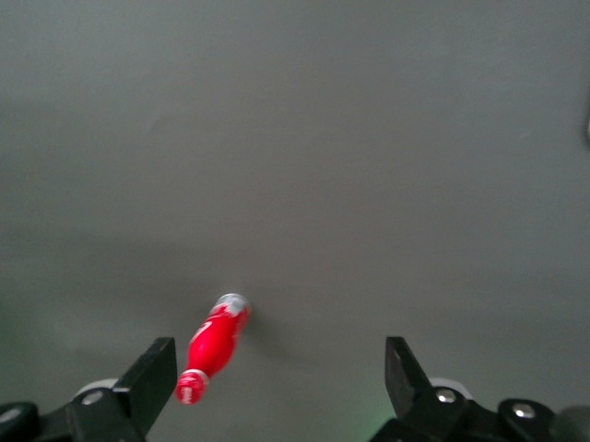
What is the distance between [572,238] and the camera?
1.630ft

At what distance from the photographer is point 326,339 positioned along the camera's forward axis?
0.557 m

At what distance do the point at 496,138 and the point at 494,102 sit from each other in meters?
0.046

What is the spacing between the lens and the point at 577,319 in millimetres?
524

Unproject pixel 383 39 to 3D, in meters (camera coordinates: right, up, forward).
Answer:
(0.108, 0.233, 0.450)

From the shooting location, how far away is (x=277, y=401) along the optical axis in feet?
1.940

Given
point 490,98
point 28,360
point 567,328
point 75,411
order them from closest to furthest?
1. point 75,411
2. point 490,98
3. point 567,328
4. point 28,360

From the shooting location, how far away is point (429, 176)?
0.486 metres

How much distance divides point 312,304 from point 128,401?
0.450m

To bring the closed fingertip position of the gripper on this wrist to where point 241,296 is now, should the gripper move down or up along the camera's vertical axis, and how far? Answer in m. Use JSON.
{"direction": "down", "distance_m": 0.063}

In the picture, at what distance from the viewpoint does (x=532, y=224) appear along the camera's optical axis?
494mm

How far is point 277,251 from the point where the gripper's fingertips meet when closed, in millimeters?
373

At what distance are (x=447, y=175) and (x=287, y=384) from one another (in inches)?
16.18

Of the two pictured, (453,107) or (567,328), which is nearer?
(453,107)

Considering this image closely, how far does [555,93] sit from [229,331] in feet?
1.721

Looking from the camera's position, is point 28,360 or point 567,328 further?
point 28,360

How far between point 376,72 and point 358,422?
0.547 metres

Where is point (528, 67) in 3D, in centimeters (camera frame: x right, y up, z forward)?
(29.2, 19.6, 44.8)

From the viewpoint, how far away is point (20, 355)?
1.964ft

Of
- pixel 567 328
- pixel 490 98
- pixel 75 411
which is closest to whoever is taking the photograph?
pixel 75 411

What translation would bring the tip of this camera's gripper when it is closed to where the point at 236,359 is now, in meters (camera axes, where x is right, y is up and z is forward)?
(-0.092, -0.172, 0.422)

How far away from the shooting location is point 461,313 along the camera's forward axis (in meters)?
0.531

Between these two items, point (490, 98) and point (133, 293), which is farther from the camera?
point (133, 293)

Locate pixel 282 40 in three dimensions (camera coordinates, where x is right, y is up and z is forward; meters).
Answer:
(-0.021, 0.235, 0.456)

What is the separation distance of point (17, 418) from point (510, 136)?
54.2 cm

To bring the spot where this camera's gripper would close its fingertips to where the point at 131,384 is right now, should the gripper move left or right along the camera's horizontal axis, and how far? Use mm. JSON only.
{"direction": "left", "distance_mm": 42}

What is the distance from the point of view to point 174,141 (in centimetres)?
49.6
